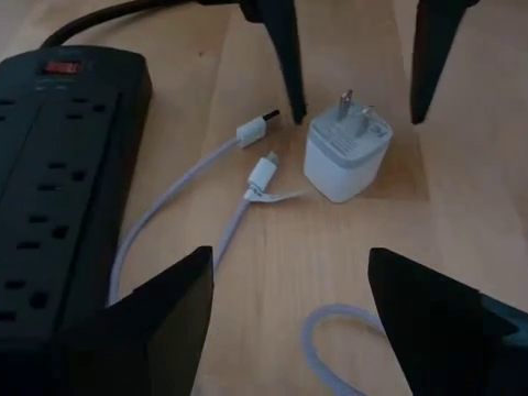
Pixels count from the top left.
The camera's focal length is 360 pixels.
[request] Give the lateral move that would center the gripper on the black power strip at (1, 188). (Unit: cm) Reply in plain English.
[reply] Just about 12.9 cm to the left.
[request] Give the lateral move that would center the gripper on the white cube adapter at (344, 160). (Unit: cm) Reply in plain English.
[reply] Just about 3.0 cm to the right.
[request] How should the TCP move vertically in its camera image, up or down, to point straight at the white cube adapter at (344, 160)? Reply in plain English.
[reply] Should be up.
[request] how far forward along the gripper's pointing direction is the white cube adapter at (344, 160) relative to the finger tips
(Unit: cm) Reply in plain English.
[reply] Around 6.2 cm to go.
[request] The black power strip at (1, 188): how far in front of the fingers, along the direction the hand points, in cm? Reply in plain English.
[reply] Around 5.9 cm forward.
